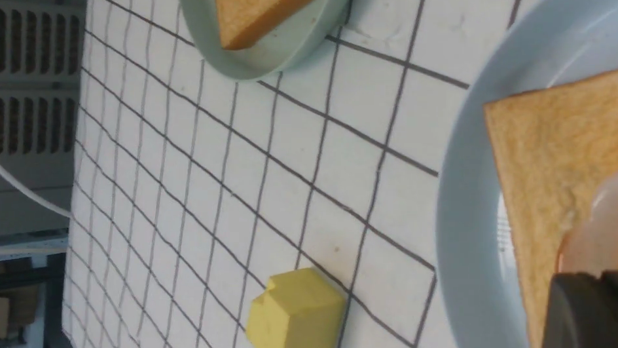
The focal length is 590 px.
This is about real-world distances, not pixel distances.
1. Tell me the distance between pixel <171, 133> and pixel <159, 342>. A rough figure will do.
184mm
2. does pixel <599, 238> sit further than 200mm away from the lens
no
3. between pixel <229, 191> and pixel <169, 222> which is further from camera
pixel <169, 222>
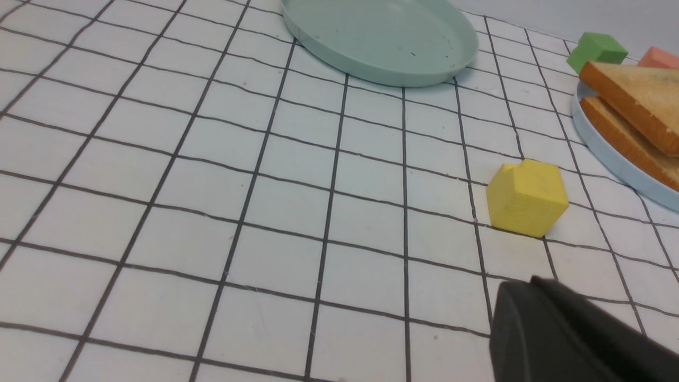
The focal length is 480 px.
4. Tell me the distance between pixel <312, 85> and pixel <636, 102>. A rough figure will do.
264mm
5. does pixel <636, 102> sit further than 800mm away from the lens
no
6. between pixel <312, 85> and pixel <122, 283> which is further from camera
pixel <312, 85>
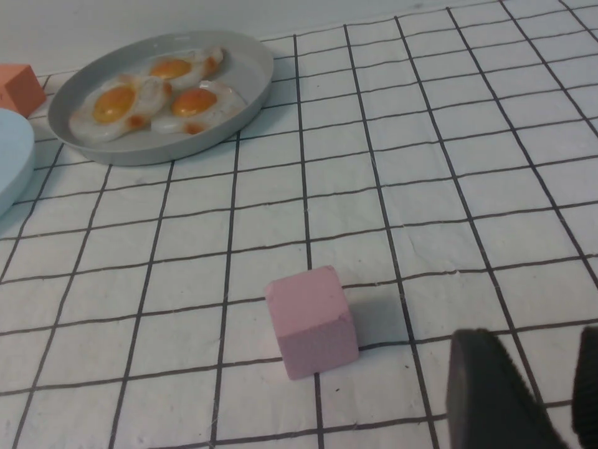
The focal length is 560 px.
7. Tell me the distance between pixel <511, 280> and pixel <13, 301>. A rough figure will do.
283mm
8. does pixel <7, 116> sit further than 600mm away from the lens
no
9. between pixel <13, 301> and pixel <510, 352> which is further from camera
pixel <13, 301>
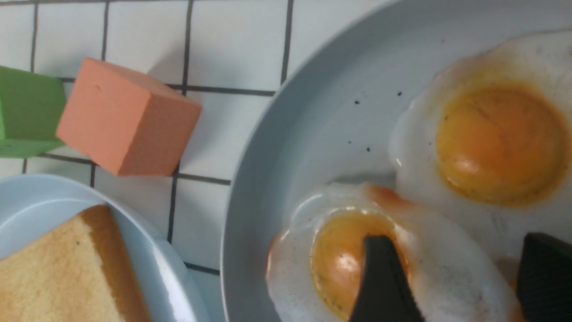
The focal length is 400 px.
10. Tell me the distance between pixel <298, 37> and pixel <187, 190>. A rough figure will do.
85mm
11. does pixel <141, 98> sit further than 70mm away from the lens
yes
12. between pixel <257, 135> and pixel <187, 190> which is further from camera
pixel <187, 190>
